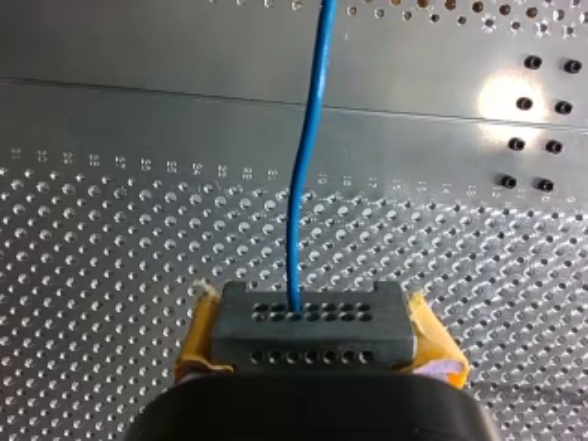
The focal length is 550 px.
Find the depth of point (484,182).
440 mm
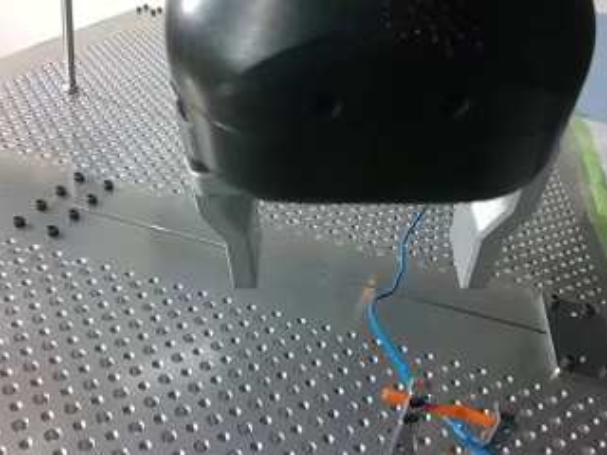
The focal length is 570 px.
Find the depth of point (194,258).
484 mm
